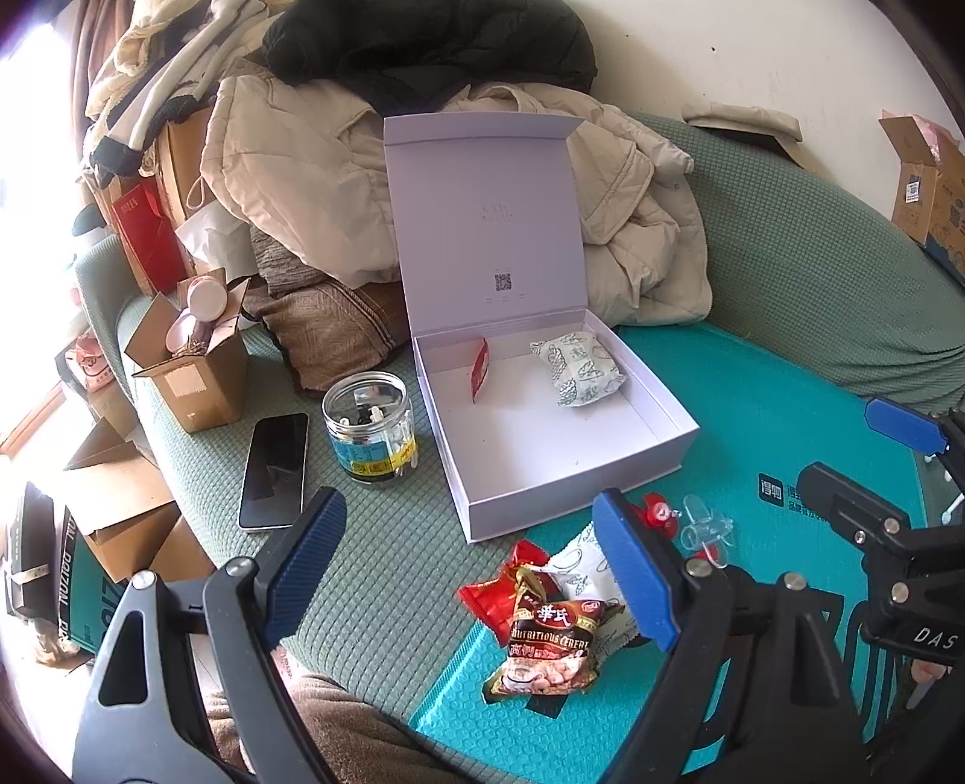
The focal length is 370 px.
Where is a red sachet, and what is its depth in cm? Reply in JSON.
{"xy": [480, 368], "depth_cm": 40.6}
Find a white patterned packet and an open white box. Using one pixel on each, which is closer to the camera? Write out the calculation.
White patterned packet: pixel (577, 371), depth ≈ 37.5 cm
Open white box: pixel (572, 490), depth ≈ 27.6 cm
Comparison: 27.6 < 37.5
Closer to the camera: open white box
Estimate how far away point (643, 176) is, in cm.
44.1
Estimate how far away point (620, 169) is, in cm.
44.6
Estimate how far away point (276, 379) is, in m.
0.438
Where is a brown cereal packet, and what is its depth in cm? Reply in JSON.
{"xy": [552, 638], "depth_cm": 18.6}
